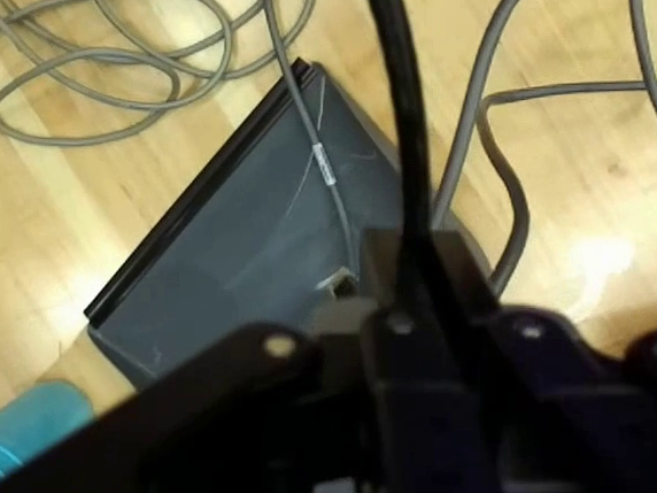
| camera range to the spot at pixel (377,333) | 125 millimeters. |
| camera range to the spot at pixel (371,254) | 159 millimeters. |
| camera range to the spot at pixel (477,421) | 100 millimeters. |
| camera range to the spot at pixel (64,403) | 555 millimeters. |
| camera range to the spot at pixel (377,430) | 98 millimeters. |
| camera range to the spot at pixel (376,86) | 511 millimeters. |
